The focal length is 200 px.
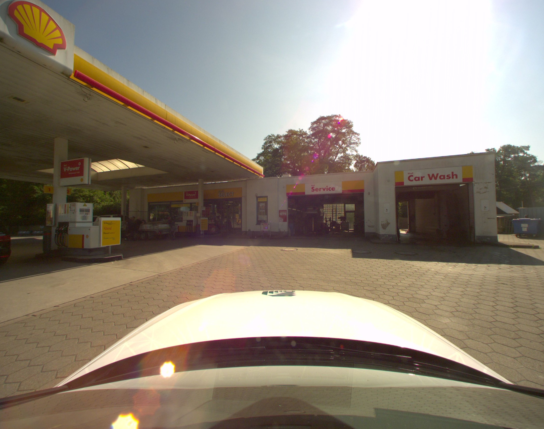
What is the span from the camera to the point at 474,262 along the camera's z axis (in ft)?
20.3

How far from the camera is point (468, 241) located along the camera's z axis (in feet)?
35.1

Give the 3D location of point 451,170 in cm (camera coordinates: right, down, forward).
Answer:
(912, -222, 1059)

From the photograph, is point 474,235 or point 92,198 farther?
point 92,198

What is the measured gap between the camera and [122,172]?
52.4 feet

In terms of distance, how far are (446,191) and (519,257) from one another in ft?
21.5

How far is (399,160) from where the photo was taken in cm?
1137

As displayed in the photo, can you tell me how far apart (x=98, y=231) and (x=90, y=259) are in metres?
1.06

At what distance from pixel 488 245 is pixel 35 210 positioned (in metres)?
41.3

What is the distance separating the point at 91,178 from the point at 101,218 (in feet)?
6.67

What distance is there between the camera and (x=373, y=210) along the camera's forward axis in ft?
44.7

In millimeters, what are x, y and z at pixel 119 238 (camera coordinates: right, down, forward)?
(-5812, 929, 7566)

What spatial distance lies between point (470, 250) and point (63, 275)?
45.8 ft

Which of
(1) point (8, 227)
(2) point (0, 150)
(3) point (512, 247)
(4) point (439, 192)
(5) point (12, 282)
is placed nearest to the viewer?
(5) point (12, 282)

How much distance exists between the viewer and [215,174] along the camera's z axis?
14.9 meters

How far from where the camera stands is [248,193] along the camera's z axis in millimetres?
16261

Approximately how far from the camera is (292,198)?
1842cm

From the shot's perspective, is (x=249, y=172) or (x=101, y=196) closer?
(x=249, y=172)

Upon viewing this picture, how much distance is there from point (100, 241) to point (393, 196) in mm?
13599

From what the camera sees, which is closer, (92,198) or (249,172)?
(249,172)

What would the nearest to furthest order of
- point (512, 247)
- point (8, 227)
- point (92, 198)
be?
1. point (8, 227)
2. point (512, 247)
3. point (92, 198)

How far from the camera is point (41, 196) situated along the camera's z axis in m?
23.8

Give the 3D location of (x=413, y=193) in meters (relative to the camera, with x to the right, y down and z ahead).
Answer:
(8.99, -1.26, 13.24)
